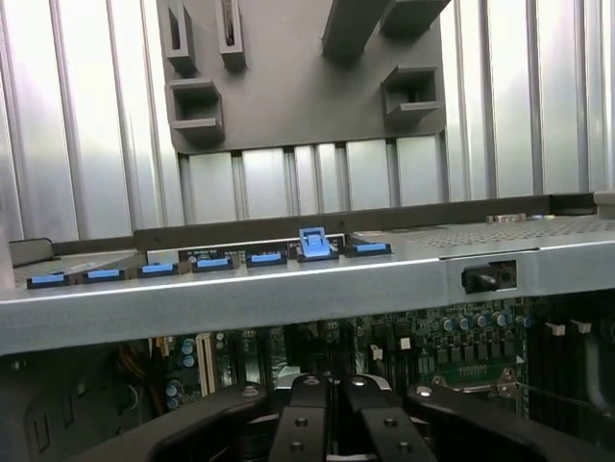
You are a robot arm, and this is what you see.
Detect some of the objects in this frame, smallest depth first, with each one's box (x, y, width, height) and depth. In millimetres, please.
1. blue plastic clip: [31, 273, 33, 12], 141 mm
2. blue plastic clip: [87, 270, 33, 9], 141 mm
3. blue plastic clip: [141, 264, 33, 10], 143 mm
4. blue plastic clip: [196, 257, 33, 12], 144 mm
5. blue plastic clip: [250, 252, 32, 11], 145 mm
6. blue plastic clip: [355, 243, 32, 10], 148 mm
7. blue plastic clip: [300, 227, 32, 32], 159 mm
8. gray plastic fixture panel: [158, 0, 287, 155], 281 mm
9. green circuit board: [165, 298, 369, 111], 287 mm

